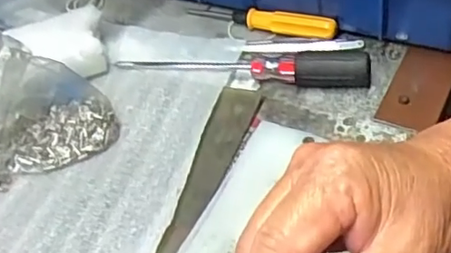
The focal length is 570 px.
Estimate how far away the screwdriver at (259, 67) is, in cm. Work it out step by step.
Edge pixels: (114, 65), (371, 65)
Physical size parallel to the image plane: about 17.5 cm
Apparent size = 371 - 114 = 257 px
Distance = focal length * physical size / apparent size = 570 * 17.5 / 257 = 38.8 cm
